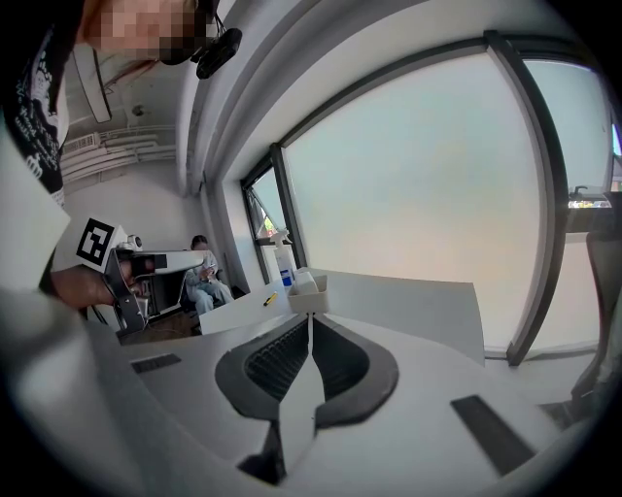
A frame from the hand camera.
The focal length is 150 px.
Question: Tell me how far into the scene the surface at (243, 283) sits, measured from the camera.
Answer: About 216.4 cm

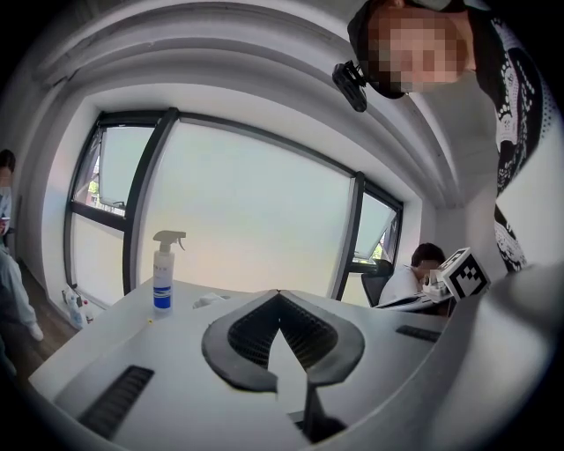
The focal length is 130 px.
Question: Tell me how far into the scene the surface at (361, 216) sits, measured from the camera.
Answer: About 128.3 cm

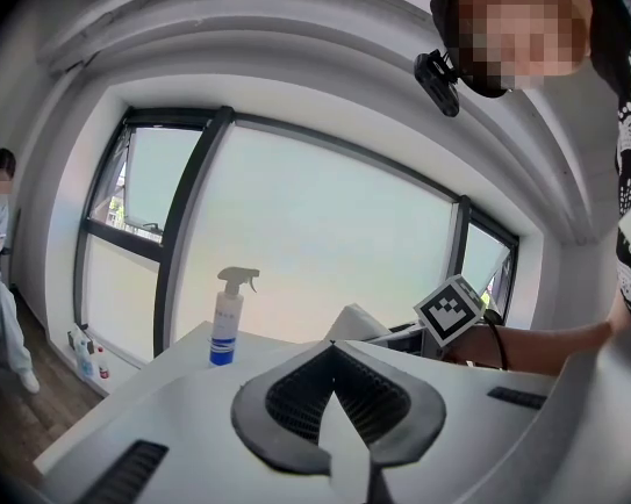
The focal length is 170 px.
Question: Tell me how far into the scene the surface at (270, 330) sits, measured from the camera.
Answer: About 89.3 cm

